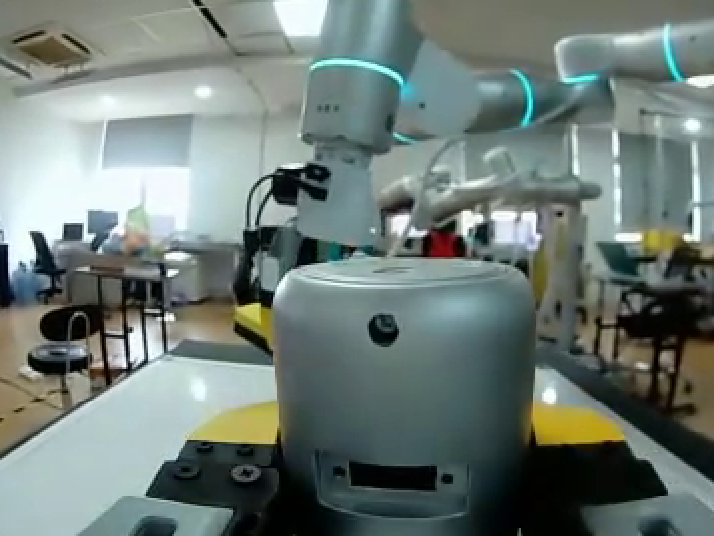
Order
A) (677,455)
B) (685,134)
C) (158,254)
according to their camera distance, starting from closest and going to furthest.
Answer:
(677,455) → (158,254) → (685,134)

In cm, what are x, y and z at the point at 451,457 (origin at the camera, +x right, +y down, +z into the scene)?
(1.5, 3.3, 6.7)

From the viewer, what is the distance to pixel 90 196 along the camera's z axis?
15.504 ft

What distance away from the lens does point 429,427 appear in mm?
67

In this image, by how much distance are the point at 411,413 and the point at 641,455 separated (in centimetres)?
37.2

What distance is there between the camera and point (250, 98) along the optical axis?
4.553 meters

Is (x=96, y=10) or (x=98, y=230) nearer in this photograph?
(x=96, y=10)

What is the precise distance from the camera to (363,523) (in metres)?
0.070

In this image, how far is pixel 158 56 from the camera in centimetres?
352.6

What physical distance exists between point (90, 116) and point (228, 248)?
279.2 cm

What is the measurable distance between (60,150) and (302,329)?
6037mm

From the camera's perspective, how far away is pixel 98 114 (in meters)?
4.628

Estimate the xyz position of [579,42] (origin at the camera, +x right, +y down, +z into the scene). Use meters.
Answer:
(0.395, -0.406, 0.607)

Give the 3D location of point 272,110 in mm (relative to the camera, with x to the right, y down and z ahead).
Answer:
(-1039, -1822, 4676)

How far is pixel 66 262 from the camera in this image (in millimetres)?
4358

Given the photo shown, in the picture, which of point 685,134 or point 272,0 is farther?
point 685,134

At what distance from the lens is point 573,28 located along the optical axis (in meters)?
2.648

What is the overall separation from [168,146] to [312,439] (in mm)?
5376

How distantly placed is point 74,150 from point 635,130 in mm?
6967

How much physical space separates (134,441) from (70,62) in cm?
463.1

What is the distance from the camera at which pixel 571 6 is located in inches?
91.88

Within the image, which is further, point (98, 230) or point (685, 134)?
point (98, 230)

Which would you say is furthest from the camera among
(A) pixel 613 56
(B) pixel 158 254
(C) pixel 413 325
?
(B) pixel 158 254
